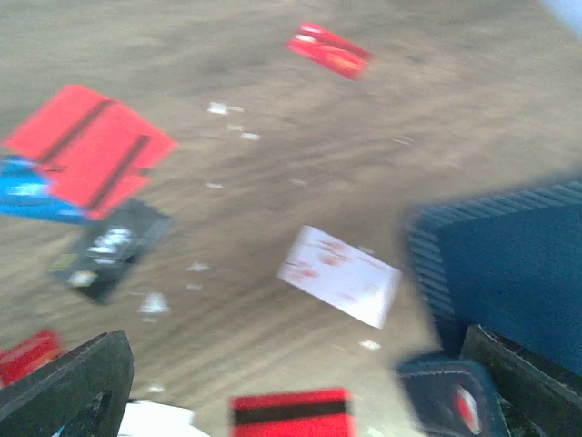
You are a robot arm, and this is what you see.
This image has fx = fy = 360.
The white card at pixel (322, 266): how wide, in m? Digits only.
0.052
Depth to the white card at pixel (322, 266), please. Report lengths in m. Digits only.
0.298
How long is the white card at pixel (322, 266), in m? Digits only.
0.093
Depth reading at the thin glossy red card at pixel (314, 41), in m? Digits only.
0.410
